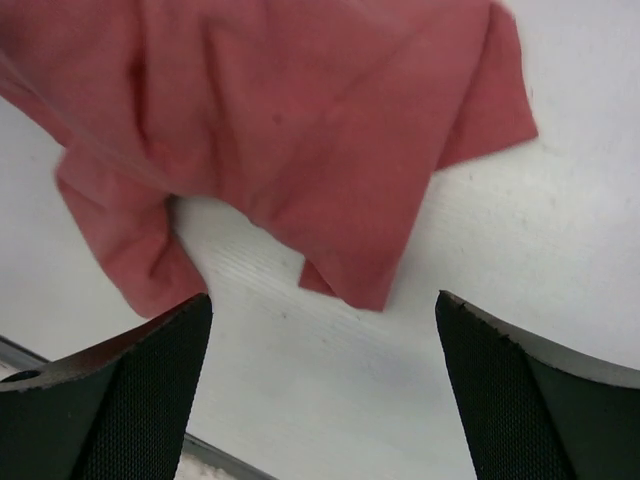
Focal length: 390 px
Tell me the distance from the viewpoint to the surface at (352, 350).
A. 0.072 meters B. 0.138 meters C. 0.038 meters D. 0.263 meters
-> D
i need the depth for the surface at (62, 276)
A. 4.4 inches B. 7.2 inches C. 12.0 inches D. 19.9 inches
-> C
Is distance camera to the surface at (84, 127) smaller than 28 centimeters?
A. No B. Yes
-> B
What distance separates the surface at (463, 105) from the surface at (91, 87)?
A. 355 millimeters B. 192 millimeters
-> B
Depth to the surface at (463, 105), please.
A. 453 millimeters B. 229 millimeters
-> B
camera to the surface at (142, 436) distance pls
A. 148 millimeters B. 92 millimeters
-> B
